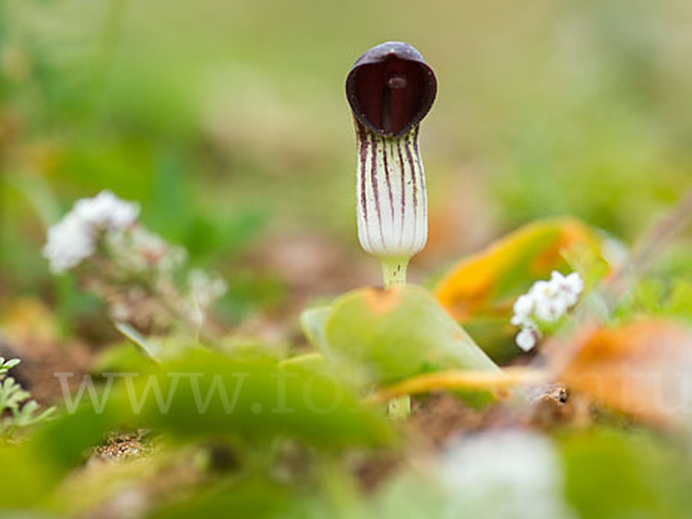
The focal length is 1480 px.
| the striped spathe tube located at (389, 149) maximum length | 38 mm. |
| farther from lens, the orange dried leaf located at (512, 266) or the striped spathe tube located at (389, 149) | The orange dried leaf. |
| Euclidean the striped spathe tube located at (389, 149)–the orange dried leaf located at (512, 266) | 51 mm. |
| the white flower cluster located at (130, 264) width | 15 mm. |
